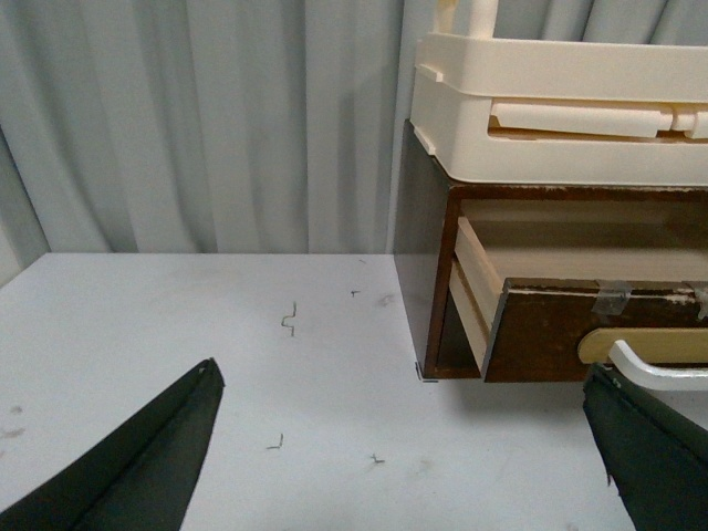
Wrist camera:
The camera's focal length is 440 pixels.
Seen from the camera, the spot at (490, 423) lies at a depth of 16.4 inches.
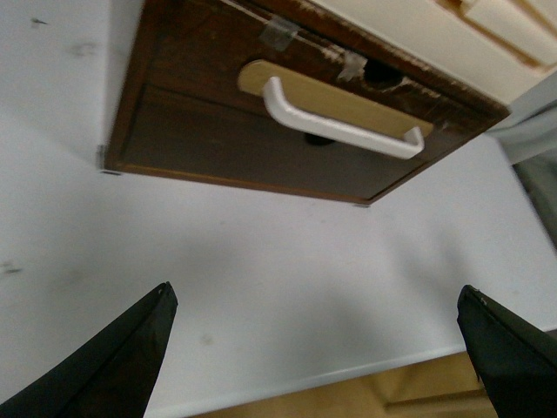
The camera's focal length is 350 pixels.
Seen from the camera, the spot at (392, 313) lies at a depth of 17.0 inches.
